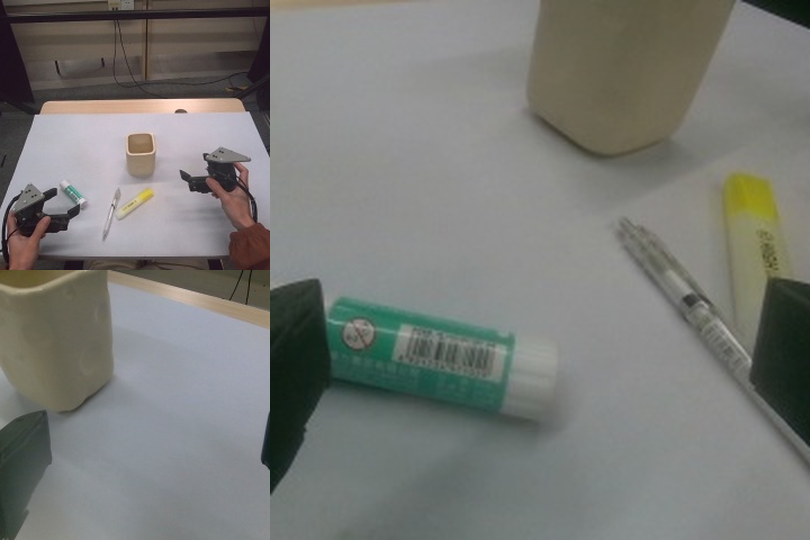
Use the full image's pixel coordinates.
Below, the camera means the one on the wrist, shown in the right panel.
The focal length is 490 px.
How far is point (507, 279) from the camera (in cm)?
20.6
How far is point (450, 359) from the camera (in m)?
0.144
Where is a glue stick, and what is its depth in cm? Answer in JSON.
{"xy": [437, 359], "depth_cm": 14.4}
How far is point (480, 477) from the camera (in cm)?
14.6
